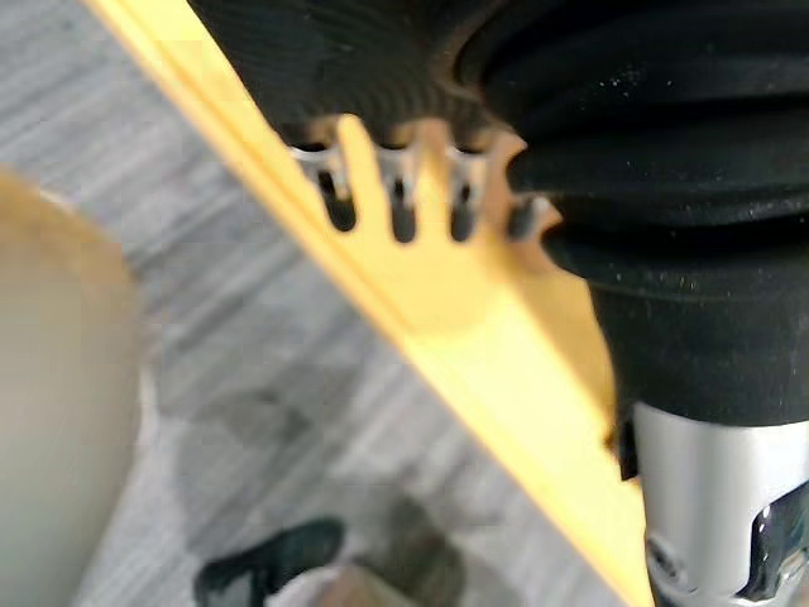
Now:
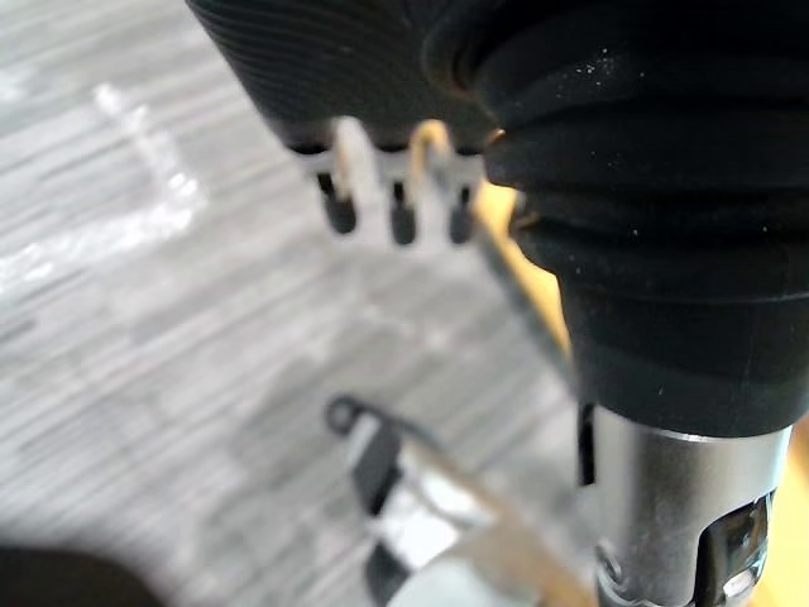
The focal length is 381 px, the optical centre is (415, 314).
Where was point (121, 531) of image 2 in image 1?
out of view
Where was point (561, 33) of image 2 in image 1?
on the gripper
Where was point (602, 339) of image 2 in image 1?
on the gripper
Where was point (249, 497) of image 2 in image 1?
out of view
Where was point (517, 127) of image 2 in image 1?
on the gripper
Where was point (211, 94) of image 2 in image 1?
out of view
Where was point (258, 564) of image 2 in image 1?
out of view
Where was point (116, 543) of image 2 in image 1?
out of view
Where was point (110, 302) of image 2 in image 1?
out of view
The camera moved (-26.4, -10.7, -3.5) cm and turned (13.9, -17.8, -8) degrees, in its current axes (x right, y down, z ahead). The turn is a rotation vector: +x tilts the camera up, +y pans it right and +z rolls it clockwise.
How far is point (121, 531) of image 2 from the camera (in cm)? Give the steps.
Same point in image 1: out of view, so can't triangulate
Depth by eye ≈ 46.7 cm
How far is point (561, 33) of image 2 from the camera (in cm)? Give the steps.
Same point in image 1: it moves with the camera, so can't triangulate
Depth by eye ≈ 5.0 cm
